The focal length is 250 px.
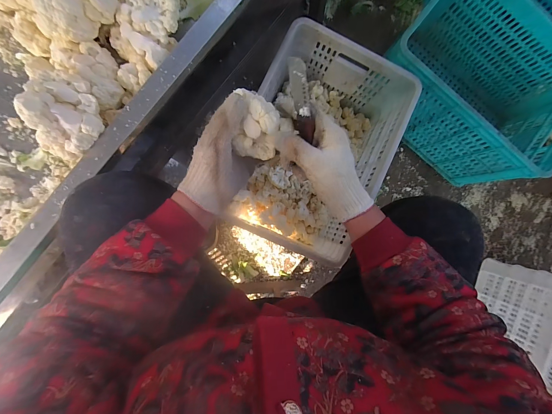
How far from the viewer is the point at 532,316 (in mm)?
718

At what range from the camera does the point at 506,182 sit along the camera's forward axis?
92.9 cm

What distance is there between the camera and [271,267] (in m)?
0.838

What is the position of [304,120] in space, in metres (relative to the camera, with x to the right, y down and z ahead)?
(0.035, -0.107, 0.311)

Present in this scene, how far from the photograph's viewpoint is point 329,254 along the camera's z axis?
0.664 meters

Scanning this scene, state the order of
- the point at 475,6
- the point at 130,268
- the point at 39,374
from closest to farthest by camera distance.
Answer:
the point at 39,374, the point at 130,268, the point at 475,6

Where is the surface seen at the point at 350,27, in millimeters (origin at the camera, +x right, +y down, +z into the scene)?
(261, -627, 874)

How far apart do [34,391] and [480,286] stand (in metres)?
1.128

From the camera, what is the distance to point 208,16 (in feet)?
1.288

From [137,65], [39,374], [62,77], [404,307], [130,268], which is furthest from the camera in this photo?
[137,65]

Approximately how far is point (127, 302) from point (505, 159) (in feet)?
2.933

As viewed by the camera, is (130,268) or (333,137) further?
(333,137)

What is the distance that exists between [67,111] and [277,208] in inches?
19.40

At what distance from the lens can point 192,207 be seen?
315 mm

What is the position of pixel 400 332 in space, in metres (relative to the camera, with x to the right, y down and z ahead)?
(0.153, 0.155, 0.310)

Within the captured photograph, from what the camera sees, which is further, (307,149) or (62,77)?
(62,77)

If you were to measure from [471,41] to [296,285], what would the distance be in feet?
3.155

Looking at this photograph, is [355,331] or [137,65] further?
[137,65]

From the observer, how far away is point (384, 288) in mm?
317

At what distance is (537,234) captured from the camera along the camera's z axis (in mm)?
939

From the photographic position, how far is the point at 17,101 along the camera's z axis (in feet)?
1.060

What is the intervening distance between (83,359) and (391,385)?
25.8 cm

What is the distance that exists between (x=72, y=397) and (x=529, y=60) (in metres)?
1.195
